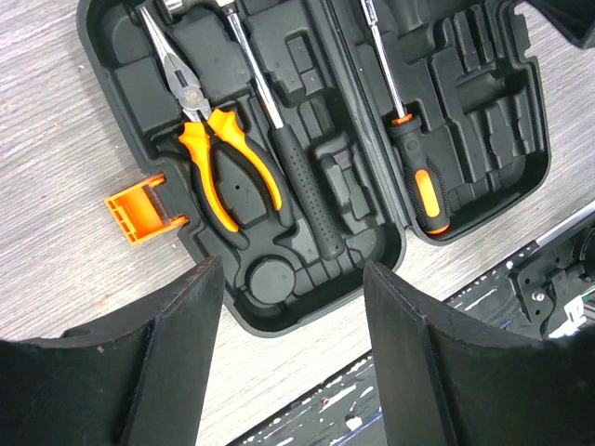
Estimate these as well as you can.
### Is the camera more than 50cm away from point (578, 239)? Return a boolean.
false

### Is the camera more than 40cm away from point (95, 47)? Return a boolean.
false

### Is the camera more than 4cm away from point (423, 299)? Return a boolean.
true

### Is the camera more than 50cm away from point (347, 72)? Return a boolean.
false

